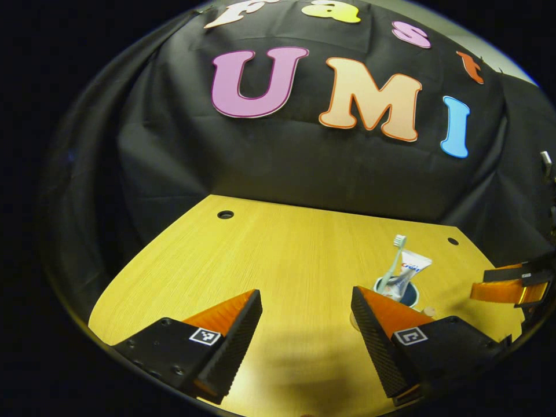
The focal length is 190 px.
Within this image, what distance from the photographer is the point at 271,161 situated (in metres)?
0.572

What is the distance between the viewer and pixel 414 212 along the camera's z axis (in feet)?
1.870

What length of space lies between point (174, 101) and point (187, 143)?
0.648 ft

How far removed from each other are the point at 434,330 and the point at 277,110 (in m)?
0.597

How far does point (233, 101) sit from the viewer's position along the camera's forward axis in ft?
1.570

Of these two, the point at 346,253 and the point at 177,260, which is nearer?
the point at 177,260

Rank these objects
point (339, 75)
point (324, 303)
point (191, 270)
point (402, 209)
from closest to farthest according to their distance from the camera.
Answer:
1. point (324, 303)
2. point (191, 270)
3. point (339, 75)
4. point (402, 209)

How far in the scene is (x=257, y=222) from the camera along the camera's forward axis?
0.535m

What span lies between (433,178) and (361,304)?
65.8cm

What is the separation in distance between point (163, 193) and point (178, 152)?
7.25 inches

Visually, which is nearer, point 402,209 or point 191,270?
point 191,270

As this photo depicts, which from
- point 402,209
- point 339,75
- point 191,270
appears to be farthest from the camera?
point 402,209

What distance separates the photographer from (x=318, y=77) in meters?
0.411

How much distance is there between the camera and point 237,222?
20.49 inches

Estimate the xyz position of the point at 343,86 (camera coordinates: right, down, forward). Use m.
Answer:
(0.172, -0.417, 0.411)

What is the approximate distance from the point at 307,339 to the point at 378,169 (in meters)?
0.558

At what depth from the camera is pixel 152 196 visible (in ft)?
1.984

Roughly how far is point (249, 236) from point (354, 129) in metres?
0.457

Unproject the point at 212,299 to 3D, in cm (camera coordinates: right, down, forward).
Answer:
(-12.1, 17.7, 27.6)

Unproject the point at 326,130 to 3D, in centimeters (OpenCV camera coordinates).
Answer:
(13.6, -26.4, 49.2)

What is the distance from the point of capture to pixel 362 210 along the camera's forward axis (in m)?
0.605

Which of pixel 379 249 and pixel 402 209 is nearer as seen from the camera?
pixel 379 249

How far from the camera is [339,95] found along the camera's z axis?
0.430 meters
